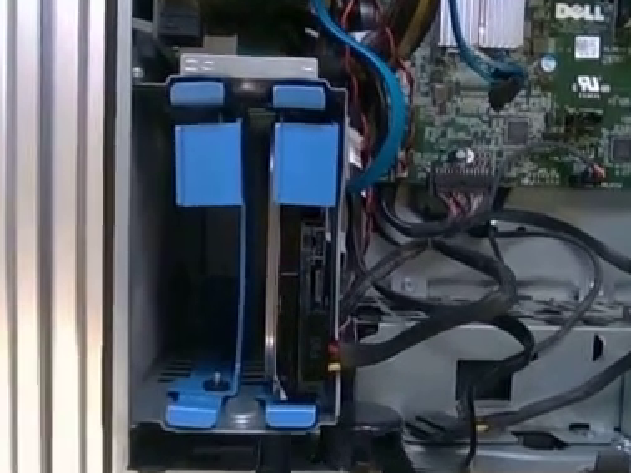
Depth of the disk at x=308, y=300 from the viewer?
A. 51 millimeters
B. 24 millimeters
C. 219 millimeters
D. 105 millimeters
C
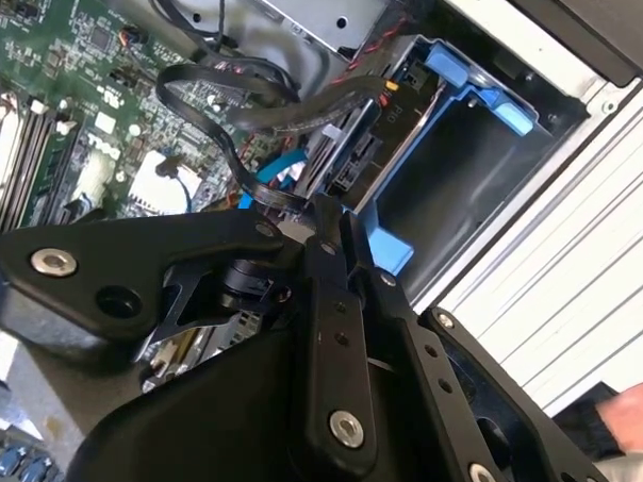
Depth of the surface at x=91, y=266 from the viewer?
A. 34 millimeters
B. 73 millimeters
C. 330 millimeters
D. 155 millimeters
B
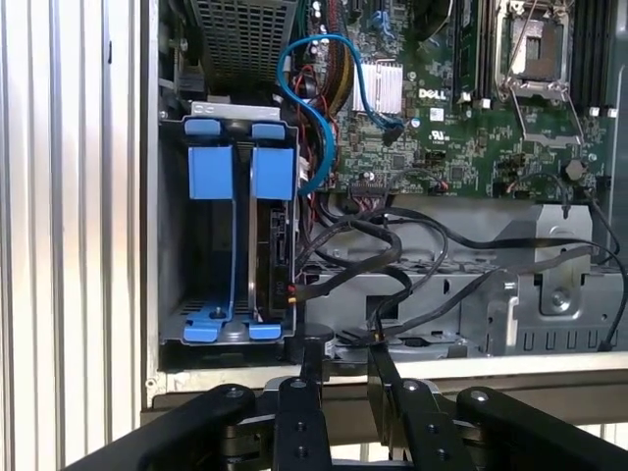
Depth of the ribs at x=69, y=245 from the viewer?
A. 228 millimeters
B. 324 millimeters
B
